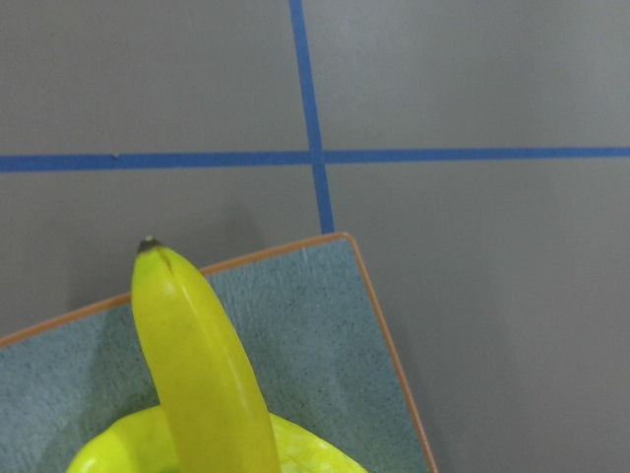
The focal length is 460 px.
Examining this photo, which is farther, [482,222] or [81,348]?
[482,222]

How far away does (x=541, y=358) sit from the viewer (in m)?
0.368

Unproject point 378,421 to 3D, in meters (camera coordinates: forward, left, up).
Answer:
(0.259, -0.036, -0.104)

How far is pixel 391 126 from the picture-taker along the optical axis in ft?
1.178

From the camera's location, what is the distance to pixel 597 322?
39.5cm

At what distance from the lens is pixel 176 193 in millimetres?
293

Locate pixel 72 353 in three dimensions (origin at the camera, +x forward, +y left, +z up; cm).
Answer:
(20.9, 11.1, -5.3)

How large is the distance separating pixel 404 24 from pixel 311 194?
176 mm

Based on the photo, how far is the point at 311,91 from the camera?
0.340 metres

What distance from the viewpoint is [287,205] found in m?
0.318

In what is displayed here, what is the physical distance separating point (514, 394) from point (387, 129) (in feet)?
0.747

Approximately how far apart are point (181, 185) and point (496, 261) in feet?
0.823

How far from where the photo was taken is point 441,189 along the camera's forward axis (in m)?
0.365

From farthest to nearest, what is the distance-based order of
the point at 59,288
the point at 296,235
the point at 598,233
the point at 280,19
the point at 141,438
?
1. the point at 598,233
2. the point at 280,19
3. the point at 296,235
4. the point at 59,288
5. the point at 141,438

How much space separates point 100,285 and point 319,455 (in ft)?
0.515

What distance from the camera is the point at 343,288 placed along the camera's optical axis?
0.258 m

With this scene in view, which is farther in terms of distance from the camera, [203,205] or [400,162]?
[400,162]

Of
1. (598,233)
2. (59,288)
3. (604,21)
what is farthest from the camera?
(604,21)

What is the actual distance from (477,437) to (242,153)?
0.266m

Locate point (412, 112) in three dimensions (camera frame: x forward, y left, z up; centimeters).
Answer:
(36.8, -7.9, 10.1)

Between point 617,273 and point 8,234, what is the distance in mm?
476

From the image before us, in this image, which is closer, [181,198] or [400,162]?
[181,198]

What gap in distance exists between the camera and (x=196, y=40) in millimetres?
316
